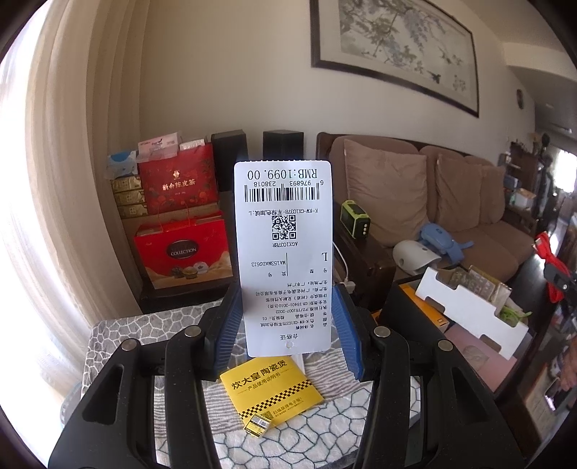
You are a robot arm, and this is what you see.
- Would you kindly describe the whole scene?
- This is a living room with a brown cushioned sofa along the wall, a framed picture of branches above it and pale curtains on the left. Red boxes are stacked near the curtains, and a yellow printed packet lies on a patterned cover in front. Two dark gripper fingers hold a white tag with printed text and codes in the middle of the view.
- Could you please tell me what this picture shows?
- A dark gripper holds up a white printed tag with a barcode, seen upside down, in a living room with a brown sofa and several boxes.
- In this photo, does point (x=256, y=255) lie less than 2 inches from the point the shot was taken from? True or false?
- false
- Estimate the camera's range to the point @ (x=469, y=310). I need it in inches. No need to be exact. Tell me briefly.
- Roughly 11 inches.
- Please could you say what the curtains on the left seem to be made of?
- They seem to be made of light-coloured fabric.
- Is point (x=278, y=257) nearer to the point the photo was taken from than the patterned table cover @ (x=119, y=332)? True or false?
- true
